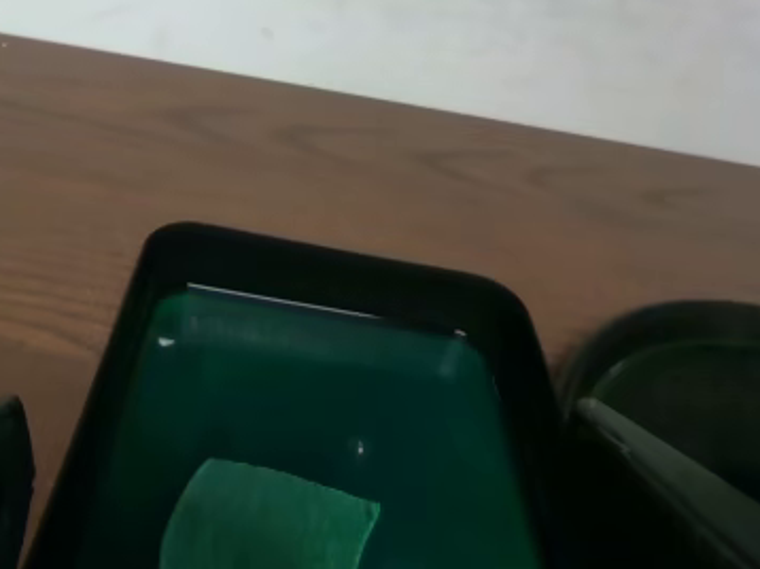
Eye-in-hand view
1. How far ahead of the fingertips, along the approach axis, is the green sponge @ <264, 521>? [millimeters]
87mm from the fingertips.
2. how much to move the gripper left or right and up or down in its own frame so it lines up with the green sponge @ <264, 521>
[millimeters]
Move 10mm left and 128mm down.
